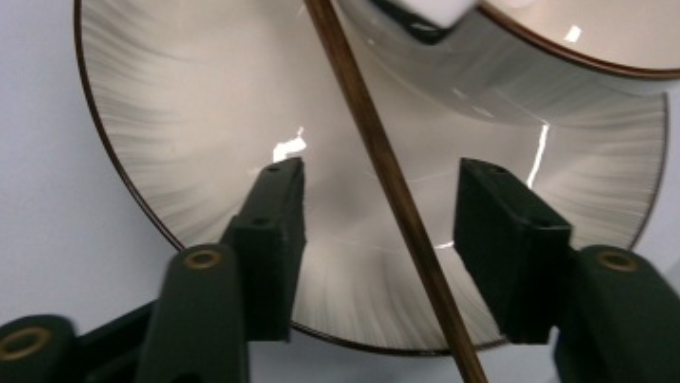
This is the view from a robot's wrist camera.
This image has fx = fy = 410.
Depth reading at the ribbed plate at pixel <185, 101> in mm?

It's about 120 mm away.

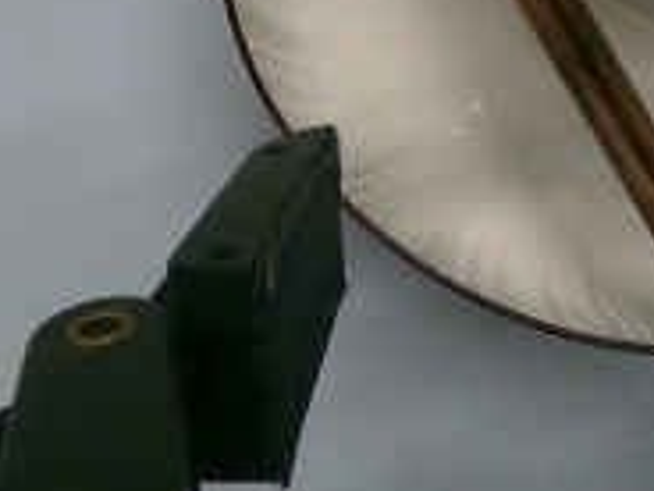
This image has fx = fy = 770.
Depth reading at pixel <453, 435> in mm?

It's about 159 mm away.

